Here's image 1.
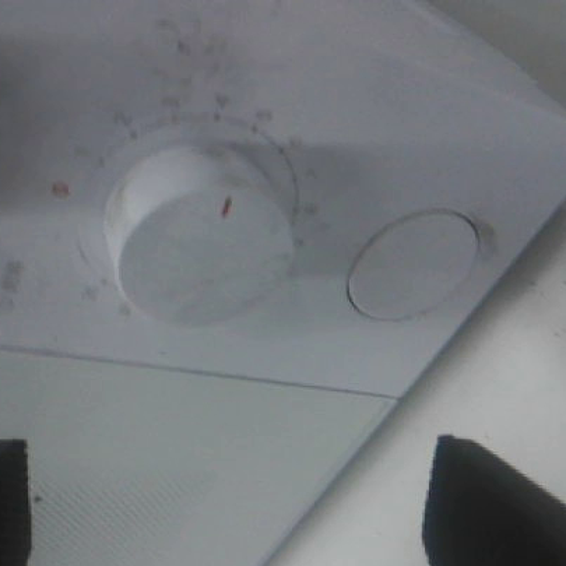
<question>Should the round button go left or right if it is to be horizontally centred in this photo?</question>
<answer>left</answer>
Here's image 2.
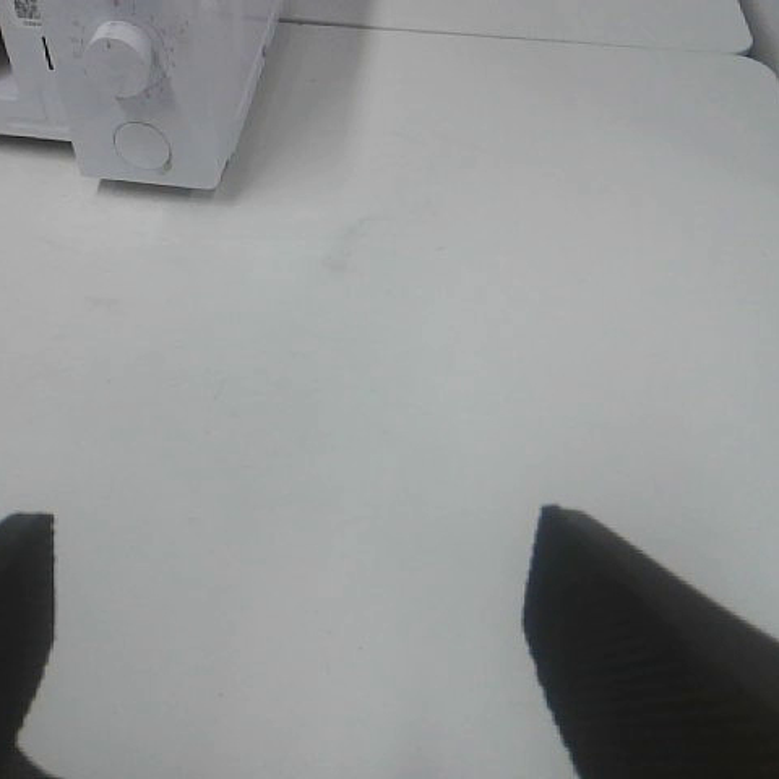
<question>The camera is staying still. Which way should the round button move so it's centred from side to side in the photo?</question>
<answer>right</answer>
